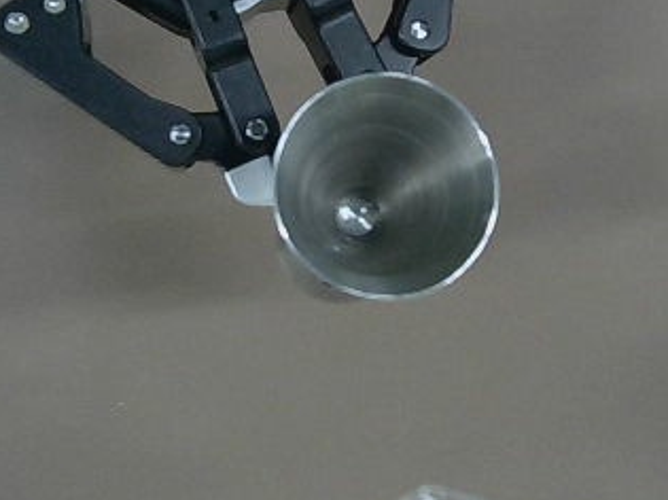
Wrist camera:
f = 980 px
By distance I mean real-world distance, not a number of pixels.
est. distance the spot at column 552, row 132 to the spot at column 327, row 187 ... 215 millimetres
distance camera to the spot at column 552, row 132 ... 431 millimetres
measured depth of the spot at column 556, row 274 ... 409 millimetres
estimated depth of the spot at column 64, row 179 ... 459 millimetres
